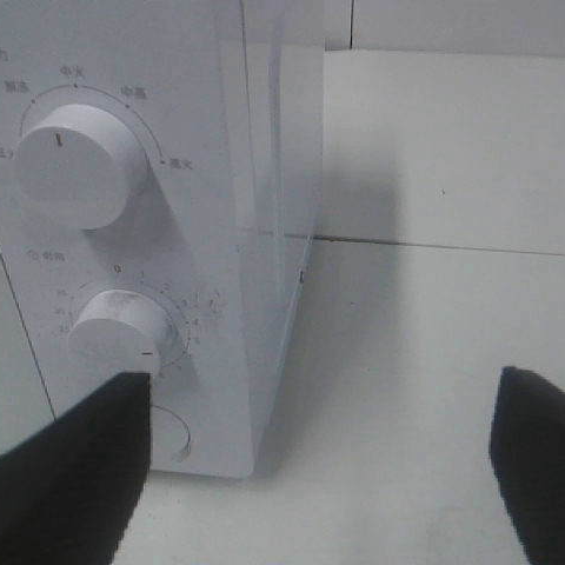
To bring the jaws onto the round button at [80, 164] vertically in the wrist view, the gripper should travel 34 mm up.
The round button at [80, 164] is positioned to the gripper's left.
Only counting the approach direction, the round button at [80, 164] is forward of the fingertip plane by 84 mm.
